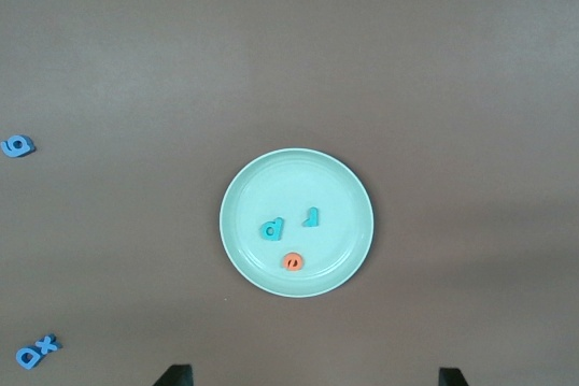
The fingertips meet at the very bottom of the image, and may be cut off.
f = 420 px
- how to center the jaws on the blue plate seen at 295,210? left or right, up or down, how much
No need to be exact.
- Shift 54 mm to the left and 34 mm up.
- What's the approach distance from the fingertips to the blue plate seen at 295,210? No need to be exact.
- About 401 mm, forward only.
